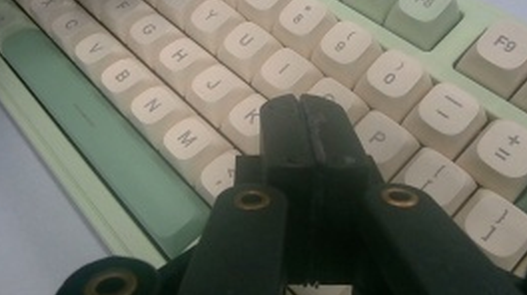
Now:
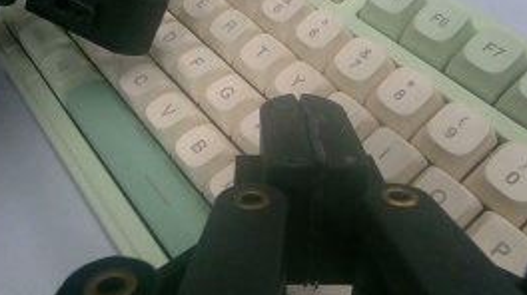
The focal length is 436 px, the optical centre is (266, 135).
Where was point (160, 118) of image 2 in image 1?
[88, 55]
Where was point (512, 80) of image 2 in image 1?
[393, 0]
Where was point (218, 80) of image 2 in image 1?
[141, 19]
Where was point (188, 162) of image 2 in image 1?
[112, 90]
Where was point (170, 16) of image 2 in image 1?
out of view
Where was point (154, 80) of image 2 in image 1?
[83, 24]
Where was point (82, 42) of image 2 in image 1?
out of view
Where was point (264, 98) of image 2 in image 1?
[183, 33]
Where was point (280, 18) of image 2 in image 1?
out of view
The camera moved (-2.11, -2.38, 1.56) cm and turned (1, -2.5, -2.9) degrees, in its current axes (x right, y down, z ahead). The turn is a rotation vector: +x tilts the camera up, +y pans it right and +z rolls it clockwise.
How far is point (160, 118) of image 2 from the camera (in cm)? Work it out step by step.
Match in image 1: (88, 55)
Lens distortion: small
Corrected for the turn = (88, 55) rotated by (-1, 2.5, 2.9) degrees = (114, 56)
Parallax in y = 56 - 118 = -62 px
Pixels from centre = 56 - 135 = -79 px
Depth = (focal length × move down - pixels from centre × move ahead) / parallax = (436 × (-2.38) - (-79) × 1.56) / (-62) = (-1037.68 - (-123.24)) / (-62) = -914.44 / (-62) = 14.7 cm
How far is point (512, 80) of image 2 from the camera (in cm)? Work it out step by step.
Match in image 1: (393, 0)
Lens distortion: small
Corrected for the turn = (393, 0) rotated by (-1, 2.5, 2.9) degrees = (420, 14)
Parallax in x = 420 - 512 = -92 px
Pixels from centre = 420 - 266 = 154 px
Depth = (focal length × move right - pixels from centre × move ahead) / parallax = (436 × (-2.11) - 154 × 1.56) / (-92) = (-919.96 - 240.24) / (-92) = -1160.2 / (-92) = 12.6 cm
